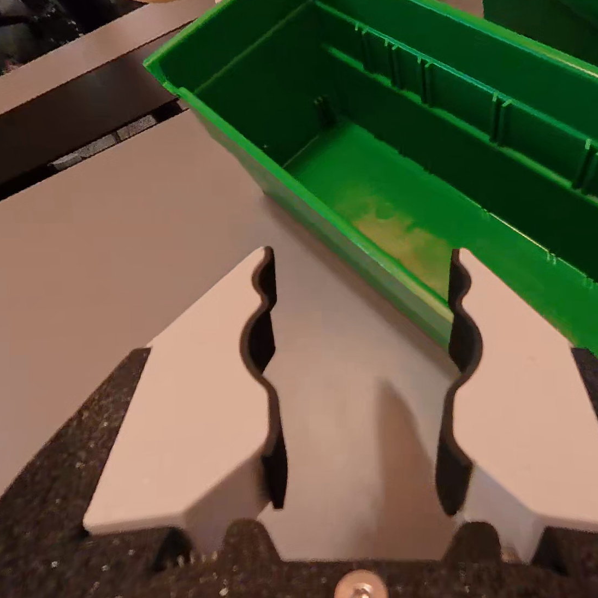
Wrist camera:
[request] Pixel <532, 520>: less than 3 cm from camera?
[reply] no
[request] Estimate the distance from the camera to pixel <356, 184>.
[reply] about 28.1 cm
[request] Between pixel <129, 168> and pixel <356, 184>, what's the distance?
[reply] about 19.2 cm
